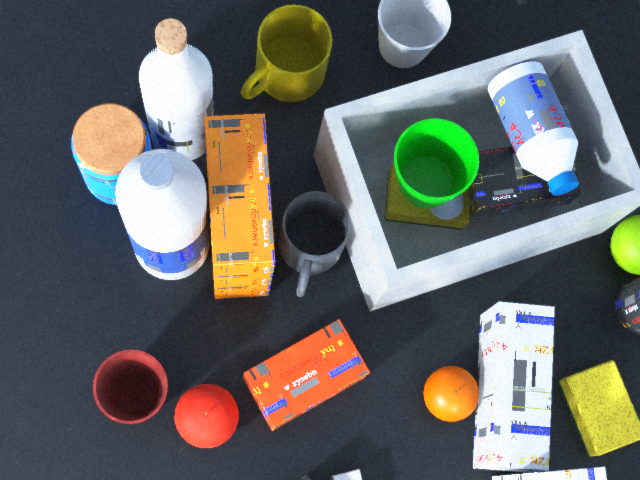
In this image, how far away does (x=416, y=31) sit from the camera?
4.741ft

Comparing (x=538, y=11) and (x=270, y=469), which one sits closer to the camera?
(x=270, y=469)

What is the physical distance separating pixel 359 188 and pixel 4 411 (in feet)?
1.555

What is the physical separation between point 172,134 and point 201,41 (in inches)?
7.34

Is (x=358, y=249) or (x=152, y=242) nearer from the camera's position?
(x=152, y=242)

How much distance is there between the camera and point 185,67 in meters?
1.164

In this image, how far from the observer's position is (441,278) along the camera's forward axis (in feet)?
4.259

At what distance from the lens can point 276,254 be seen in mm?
1375

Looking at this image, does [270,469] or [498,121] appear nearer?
[270,469]

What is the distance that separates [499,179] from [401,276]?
7.04 inches

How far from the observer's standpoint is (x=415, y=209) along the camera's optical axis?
4.449ft

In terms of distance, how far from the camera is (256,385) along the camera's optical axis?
4.163ft

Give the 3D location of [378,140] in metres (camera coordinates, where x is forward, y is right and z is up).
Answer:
(1.387, 0.069, 0.118)

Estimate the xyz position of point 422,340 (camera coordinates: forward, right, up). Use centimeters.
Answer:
(136.6, 12.0, -11.7)

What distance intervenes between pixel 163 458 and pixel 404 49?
541 millimetres

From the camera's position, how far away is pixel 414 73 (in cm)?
143.7

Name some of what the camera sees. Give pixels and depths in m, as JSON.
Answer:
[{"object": "sponge", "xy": [601, 408], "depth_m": 1.327}, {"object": "mug", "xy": [313, 234], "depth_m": 1.379}]

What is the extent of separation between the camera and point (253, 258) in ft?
3.825
